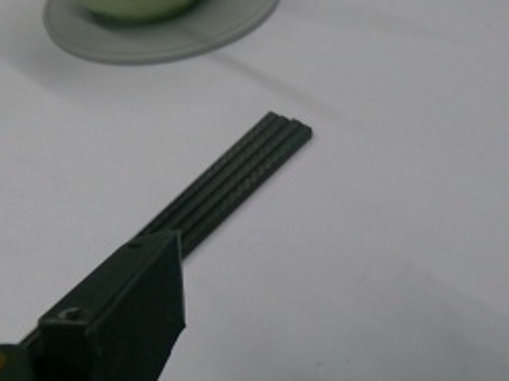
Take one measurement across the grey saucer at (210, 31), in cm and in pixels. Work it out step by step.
Real size ≈ 14.3 cm
Edge pixels: (45, 28), (267, 17)
Size in pixels = √((267 − 45)² + (28 − 17)²) = 222 px
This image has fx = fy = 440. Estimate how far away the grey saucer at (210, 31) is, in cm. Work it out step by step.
Depth = focal length × real size / size in pixels = 440 × 14.3 / 222 = 28.3 cm
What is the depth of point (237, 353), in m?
0.157
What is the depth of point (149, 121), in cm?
23.1
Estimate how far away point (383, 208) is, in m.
0.192
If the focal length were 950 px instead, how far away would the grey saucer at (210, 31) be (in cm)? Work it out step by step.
Depth = focal length × real size / size in pixels = 950 × 14.3 / 222 = 61.2 cm
